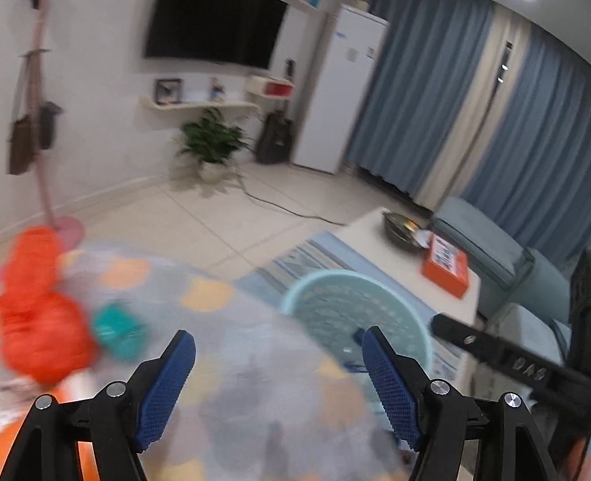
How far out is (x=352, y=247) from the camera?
1063mm

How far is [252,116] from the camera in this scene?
2.191 metres

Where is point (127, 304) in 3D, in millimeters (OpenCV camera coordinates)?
(-161, 59, 225)

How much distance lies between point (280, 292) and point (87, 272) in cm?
58.5

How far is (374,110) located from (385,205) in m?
1.000

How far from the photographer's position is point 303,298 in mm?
470

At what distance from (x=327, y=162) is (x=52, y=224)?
2381mm

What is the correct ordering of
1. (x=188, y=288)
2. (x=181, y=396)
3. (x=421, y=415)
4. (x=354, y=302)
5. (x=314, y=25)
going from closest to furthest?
(x=421, y=415), (x=181, y=396), (x=188, y=288), (x=354, y=302), (x=314, y=25)

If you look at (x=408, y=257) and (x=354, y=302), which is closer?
(x=354, y=302)

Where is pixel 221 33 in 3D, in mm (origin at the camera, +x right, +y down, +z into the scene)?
(-454, -1380, 1396)

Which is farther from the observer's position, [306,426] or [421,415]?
[306,426]

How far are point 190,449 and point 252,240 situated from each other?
1451mm

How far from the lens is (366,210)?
7.814ft

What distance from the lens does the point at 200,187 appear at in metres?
1.883

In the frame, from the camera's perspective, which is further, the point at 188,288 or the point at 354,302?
the point at 354,302

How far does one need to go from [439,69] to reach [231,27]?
1891 millimetres

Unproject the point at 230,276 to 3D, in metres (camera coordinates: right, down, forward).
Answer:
(-0.315, 0.174, 1.306)

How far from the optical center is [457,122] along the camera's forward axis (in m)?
2.098

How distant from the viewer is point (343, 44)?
197.4 cm

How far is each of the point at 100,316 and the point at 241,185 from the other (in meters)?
1.980

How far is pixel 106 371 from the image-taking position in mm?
170

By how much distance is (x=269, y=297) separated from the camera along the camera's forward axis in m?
0.746

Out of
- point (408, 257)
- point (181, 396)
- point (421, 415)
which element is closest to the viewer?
point (421, 415)
